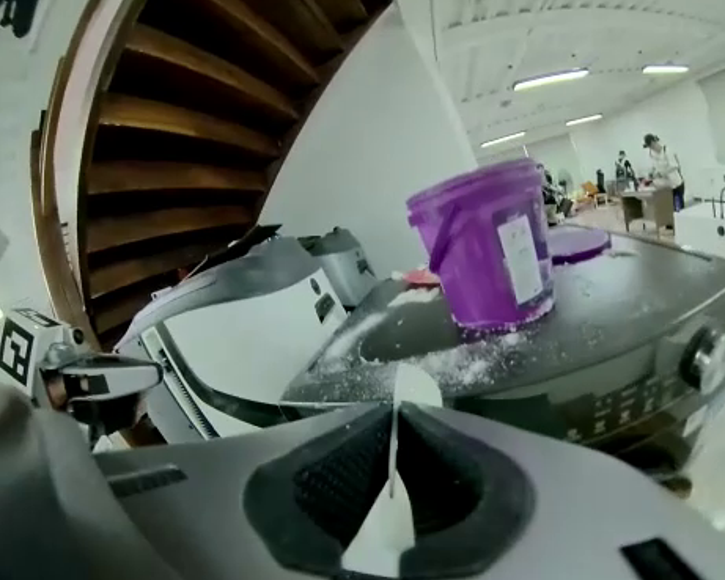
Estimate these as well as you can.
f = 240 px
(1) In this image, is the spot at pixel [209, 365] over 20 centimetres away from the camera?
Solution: Yes
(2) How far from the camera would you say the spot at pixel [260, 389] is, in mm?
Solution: 493
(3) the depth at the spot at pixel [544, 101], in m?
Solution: 2.75
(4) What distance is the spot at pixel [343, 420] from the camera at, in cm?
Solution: 8
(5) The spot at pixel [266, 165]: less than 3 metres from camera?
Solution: Yes
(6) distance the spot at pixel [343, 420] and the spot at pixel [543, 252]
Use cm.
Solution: 24
